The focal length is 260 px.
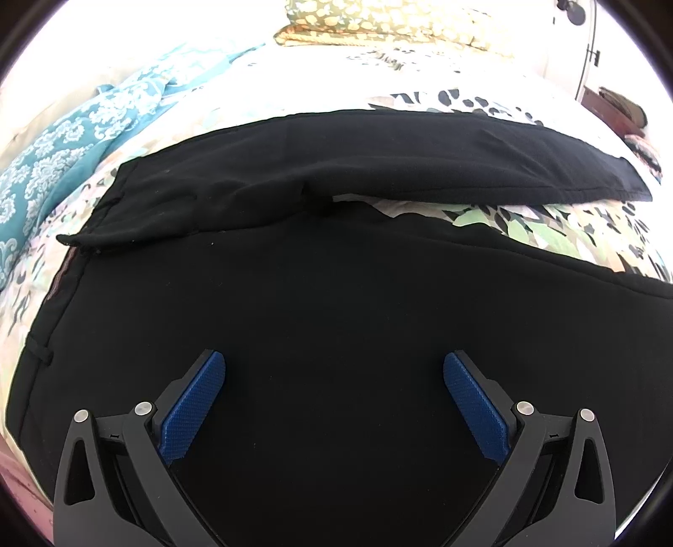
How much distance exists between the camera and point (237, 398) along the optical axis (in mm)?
95

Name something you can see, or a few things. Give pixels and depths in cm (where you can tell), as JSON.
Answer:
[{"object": "black pants", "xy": [337, 295], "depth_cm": 11.4}, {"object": "printed cotton-like bedspread", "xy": [560, 236]}]

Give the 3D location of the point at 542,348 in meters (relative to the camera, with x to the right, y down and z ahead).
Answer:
(0.105, 0.035, 0.095)

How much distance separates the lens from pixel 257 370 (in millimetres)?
101

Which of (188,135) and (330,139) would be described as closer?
(330,139)

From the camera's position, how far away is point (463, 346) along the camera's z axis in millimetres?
101

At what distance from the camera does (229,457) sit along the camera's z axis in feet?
0.268

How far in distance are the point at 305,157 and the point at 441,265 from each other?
0.138 metres

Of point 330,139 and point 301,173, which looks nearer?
point 301,173

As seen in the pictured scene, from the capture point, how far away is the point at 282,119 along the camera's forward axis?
0.249m

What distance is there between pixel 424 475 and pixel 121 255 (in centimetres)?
21.1

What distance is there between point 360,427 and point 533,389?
8.4 centimetres

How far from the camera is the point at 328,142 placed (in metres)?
0.205

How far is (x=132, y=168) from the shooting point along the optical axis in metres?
0.225

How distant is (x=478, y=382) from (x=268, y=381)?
0.081m

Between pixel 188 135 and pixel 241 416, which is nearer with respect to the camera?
pixel 241 416

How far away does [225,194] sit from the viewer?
142mm

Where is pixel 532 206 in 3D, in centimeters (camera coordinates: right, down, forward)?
(16.7, -6.1, 16.4)
